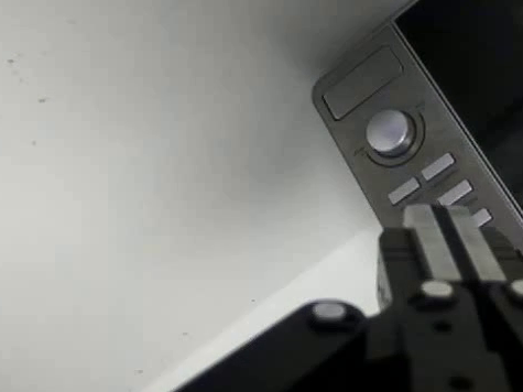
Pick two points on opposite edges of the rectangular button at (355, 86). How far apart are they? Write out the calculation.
Real span ≈ 5.8 cm
Opposite edges: (328, 108), (395, 57)
Span in the image = √((395 − 328)² + (108 − 57)²) = 84 px
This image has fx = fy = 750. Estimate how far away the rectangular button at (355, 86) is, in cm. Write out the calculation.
Distance from the camera = focal length × real span / span in the image = 750 × 5.8 / 84 = 51.8 cm
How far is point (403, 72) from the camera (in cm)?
50.6
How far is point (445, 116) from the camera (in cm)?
48.3
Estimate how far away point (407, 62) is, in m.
0.506
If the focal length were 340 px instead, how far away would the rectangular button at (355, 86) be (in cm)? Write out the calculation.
Distance from the camera = focal length × real span / span in the image = 340 × 5.8 / 84 = 23.5 cm
